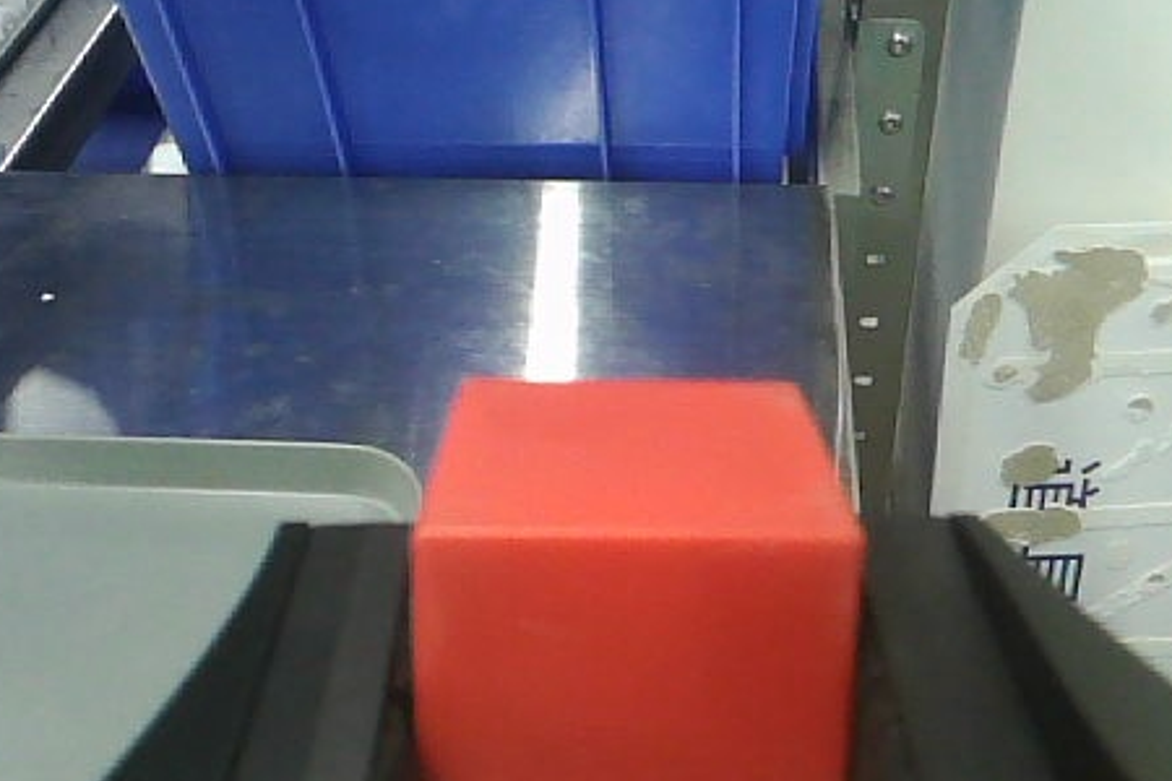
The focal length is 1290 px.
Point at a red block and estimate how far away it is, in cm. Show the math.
Position in the image: (641, 548)
Edges: (415, 645), (852, 645)
Apparent span = 852 − 415 = 437 px
Real span ≈ 3.3 cm
Distance from the camera = focal length × real span / apparent span = 1290 × 3.3 / 437 = 9.7 cm
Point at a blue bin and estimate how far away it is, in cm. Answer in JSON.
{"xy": [584, 1], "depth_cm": 57.9}
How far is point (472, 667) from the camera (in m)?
0.094
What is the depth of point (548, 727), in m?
0.097
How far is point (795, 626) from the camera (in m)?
0.095
